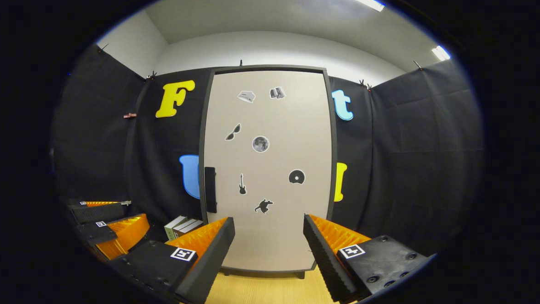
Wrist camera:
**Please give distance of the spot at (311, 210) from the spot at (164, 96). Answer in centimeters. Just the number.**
116.0

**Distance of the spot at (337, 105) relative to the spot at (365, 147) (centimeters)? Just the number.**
36.6

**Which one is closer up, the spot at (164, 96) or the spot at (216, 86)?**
spot at (216, 86)

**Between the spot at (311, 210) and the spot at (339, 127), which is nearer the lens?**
spot at (311, 210)

